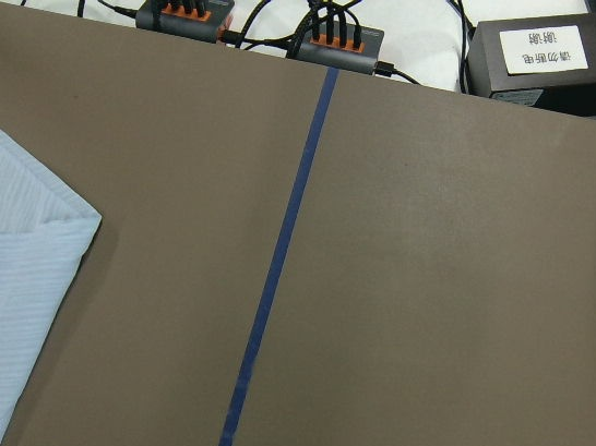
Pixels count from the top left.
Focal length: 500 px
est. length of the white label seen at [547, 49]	7.9 cm
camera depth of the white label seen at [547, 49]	49.9 cm
